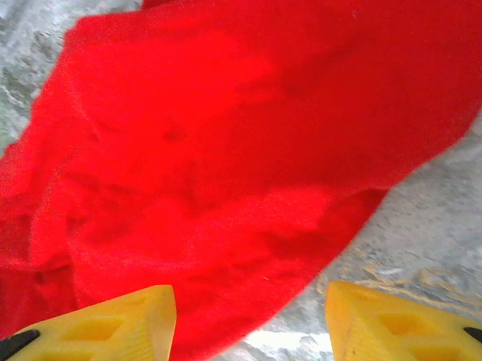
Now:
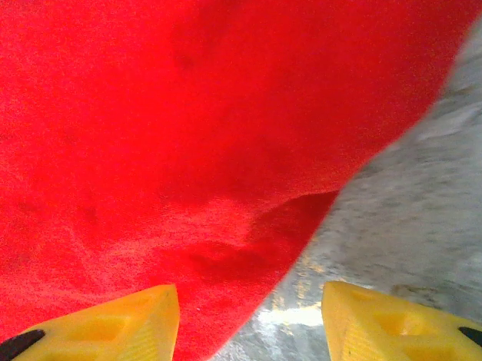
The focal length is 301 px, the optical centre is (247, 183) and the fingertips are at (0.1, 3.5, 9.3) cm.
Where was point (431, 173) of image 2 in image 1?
[453, 186]
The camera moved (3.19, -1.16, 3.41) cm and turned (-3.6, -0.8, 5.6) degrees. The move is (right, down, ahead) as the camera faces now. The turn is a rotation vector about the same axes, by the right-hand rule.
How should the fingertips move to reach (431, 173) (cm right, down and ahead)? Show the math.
In image 1: (453, 186)
Lens distortion: small
Corrected for the turn = (453, 186) rotated by (3.6, 0.8, -5.6) degrees = (458, 146)
Parallax in x = 458 − 431 = 27 px
Pixels from centre = 458 − 247 = 211 px
Depth = (focal length × move right − pixels from centre × move ahead) / parallax = (301 × 3.19 − 211 × 3.41) / 27 = (960.19 − 719.51) / 27 = 240.68 / 27 = 8.9 cm
Right of the camera = (x − centre x) × depth / focal length = (431 − 247) × 8.9 / 301 = 5.4 cm
Down from the camera = (y − centre y) × depth / focal length = (173 − 183) × 8.9 / 301 = -0.3 cm
Offset = (right, down, depth) − fingertips = (5.4, -0.3, 8.9) − (0.1, 3.5, 9.3) = (5.3, -3.8, -0.4) cm
Between the fingers? no
